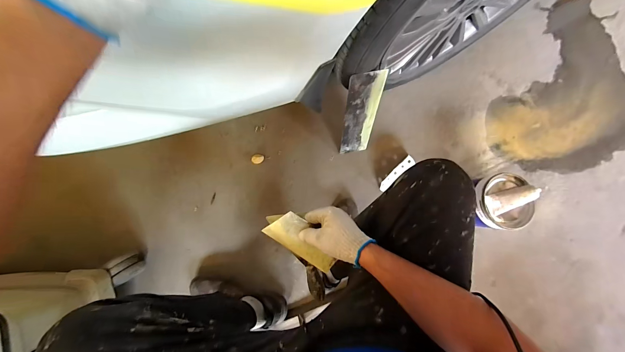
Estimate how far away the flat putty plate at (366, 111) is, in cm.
71.8
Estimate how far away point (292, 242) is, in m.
0.492
